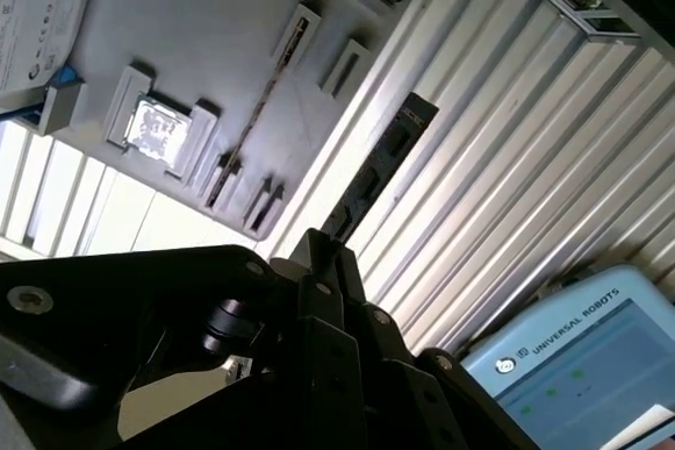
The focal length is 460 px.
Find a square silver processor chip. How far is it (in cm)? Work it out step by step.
Position in the image: (157, 133)
Endpoints: (131, 119), (182, 143)
Size in pixels = √((182 - 131)² + (143 - 119)²) = 56 px
True size ≈ 3.6 cm
Depth = focal length × true size / size in pixels = 460 × 3.6 / 56 = 29.6 cm
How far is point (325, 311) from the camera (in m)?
0.103
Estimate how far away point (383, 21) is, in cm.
28.7
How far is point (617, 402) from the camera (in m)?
0.418
